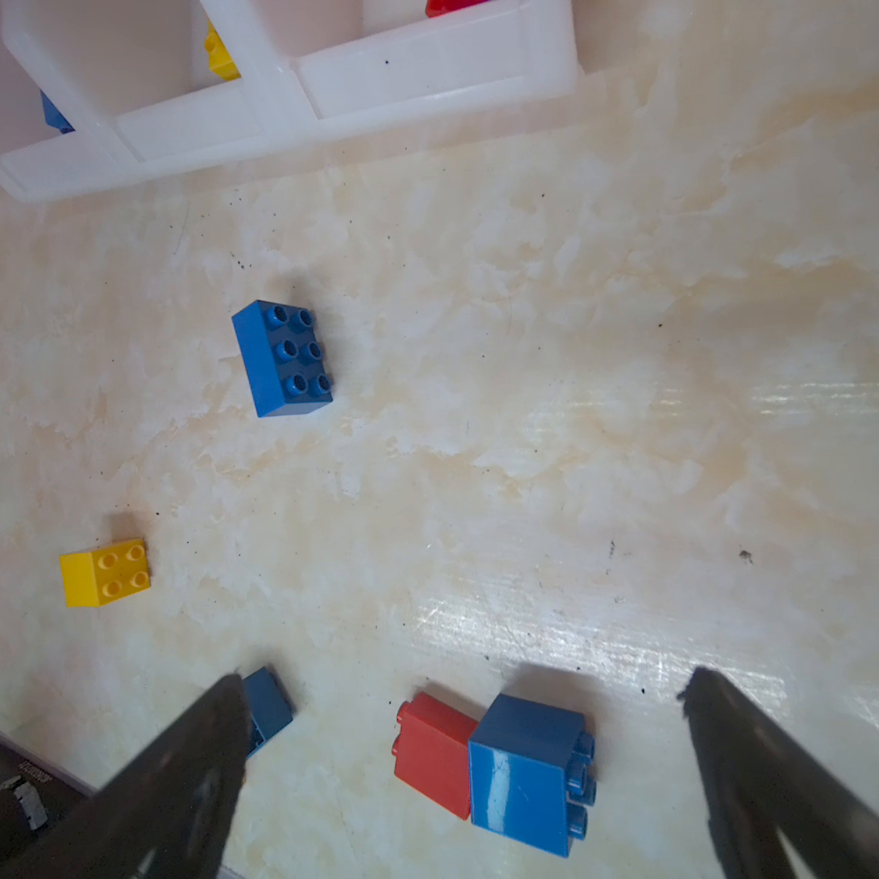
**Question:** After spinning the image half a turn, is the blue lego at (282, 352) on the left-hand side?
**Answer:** no

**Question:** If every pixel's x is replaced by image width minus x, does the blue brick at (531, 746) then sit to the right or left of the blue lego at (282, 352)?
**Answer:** left

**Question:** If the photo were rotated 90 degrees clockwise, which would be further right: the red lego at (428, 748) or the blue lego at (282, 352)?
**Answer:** the blue lego

